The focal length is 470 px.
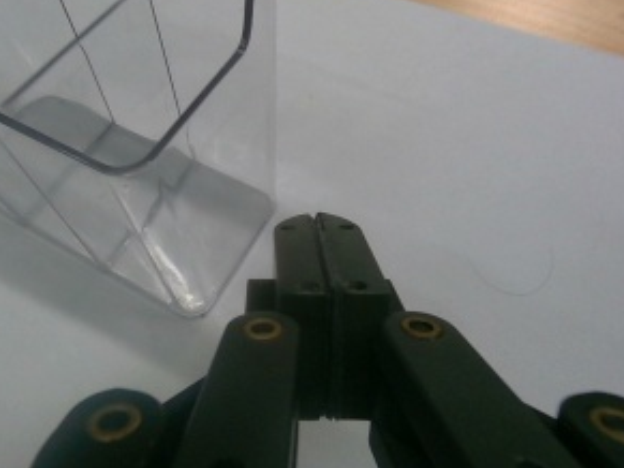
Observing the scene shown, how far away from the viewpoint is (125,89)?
0.686ft

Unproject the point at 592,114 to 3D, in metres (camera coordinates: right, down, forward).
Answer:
(0.123, -0.052, 0.214)

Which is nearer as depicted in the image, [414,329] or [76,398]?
[414,329]

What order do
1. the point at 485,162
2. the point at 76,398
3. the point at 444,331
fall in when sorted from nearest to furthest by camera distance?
the point at 444,331 → the point at 76,398 → the point at 485,162

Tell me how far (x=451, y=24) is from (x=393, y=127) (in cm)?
7.6

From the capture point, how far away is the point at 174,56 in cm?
22.1

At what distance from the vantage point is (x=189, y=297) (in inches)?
6.21

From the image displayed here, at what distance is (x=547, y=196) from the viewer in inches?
7.58

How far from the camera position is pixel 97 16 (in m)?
0.23

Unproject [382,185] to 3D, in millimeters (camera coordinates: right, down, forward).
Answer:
(28, -20, 191)

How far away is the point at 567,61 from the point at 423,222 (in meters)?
0.12

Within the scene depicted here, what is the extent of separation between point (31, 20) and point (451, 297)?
20.6 cm

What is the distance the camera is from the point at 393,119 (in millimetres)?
208

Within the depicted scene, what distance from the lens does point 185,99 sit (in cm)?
20.8

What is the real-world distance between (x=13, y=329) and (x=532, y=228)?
19.4 cm

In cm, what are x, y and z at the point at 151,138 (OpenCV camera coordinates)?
(-7.0, -4.2, 19.7)

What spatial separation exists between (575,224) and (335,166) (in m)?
0.10

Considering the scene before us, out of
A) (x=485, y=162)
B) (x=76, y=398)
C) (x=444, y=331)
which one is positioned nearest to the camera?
(x=444, y=331)

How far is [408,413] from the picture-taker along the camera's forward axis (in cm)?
6.4

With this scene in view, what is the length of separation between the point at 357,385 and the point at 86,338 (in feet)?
0.38

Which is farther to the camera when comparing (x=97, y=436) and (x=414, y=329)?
(x=414, y=329)

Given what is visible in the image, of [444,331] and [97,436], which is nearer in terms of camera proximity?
[97,436]

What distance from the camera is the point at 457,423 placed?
54 millimetres
